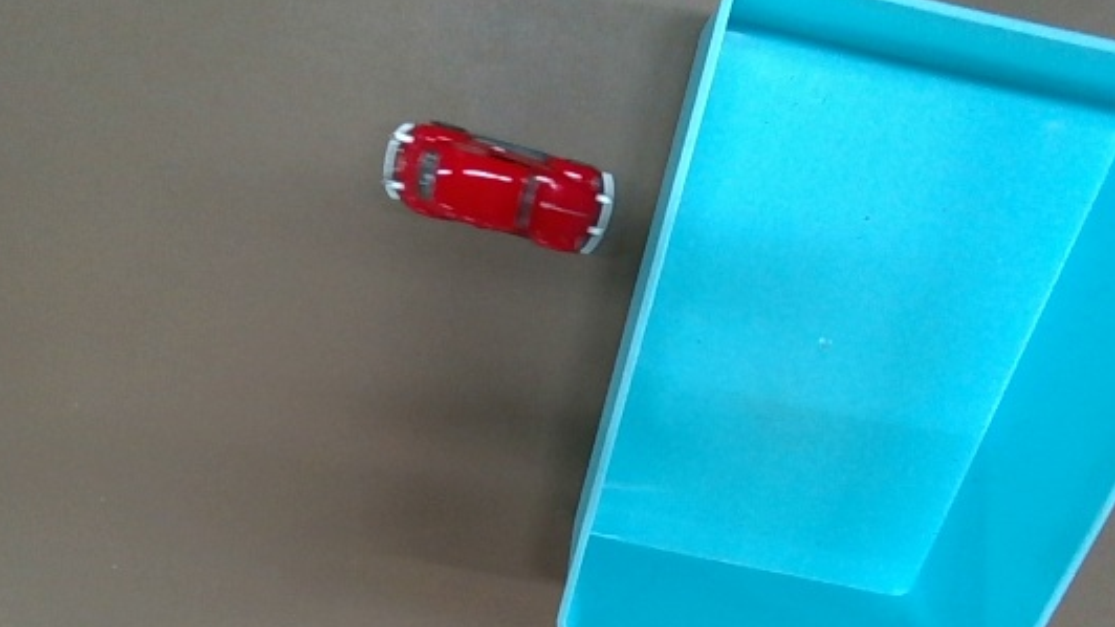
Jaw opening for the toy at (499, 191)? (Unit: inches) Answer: 1.7 inches
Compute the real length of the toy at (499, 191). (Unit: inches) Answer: 4.7 inches
